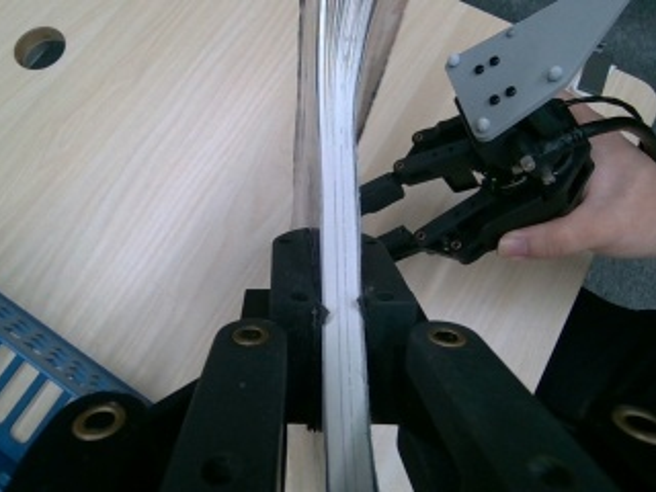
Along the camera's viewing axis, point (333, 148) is 9 centimetres out.
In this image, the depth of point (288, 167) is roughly 37 centimetres.
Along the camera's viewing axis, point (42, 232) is 34 centimetres out.
